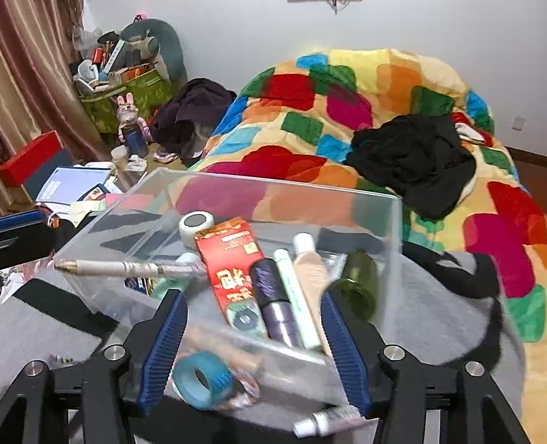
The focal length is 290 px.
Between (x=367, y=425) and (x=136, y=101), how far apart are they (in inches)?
69.43

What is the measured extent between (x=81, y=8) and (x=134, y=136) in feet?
5.006

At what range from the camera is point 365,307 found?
186 mm

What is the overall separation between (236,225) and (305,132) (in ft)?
1.560

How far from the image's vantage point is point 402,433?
0.047 metres

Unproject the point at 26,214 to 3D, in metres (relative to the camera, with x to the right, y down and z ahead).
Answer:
(-0.149, -0.005, 0.129)

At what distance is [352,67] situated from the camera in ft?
2.430

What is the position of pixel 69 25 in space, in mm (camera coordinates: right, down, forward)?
(-1411, -1429, 1312)

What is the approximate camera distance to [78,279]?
0.641ft

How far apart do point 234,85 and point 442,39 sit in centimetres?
132.0

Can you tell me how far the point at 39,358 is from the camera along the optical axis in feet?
0.612

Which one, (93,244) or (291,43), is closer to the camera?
(93,244)

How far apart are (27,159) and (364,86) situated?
1.194 m

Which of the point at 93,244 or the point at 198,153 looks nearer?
the point at 93,244

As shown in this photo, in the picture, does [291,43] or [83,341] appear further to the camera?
[291,43]

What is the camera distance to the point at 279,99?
0.757 metres

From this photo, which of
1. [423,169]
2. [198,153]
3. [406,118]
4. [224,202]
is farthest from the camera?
[198,153]

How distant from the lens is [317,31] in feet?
4.456

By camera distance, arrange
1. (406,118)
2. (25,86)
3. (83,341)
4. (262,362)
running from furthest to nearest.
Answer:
(25,86)
(406,118)
(83,341)
(262,362)

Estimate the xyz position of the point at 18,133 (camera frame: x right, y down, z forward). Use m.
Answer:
(-1.479, -0.534, 1.150)

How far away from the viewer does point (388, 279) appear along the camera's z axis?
0.552 feet

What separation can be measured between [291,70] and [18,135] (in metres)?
1.588

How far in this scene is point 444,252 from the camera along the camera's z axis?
0.846 feet
